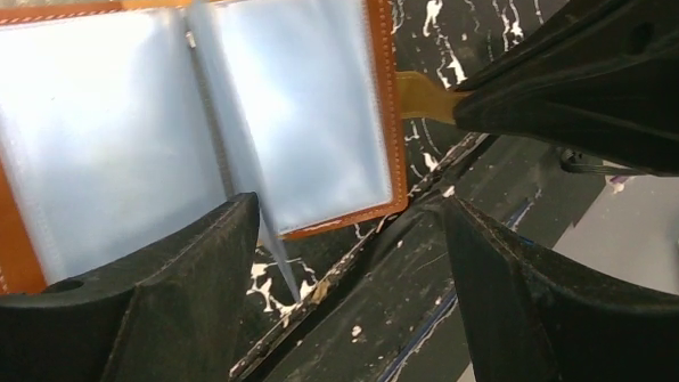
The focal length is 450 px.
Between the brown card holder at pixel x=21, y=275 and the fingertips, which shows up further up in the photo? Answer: the fingertips
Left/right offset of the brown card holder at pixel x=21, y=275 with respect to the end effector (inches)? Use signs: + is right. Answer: -4.0
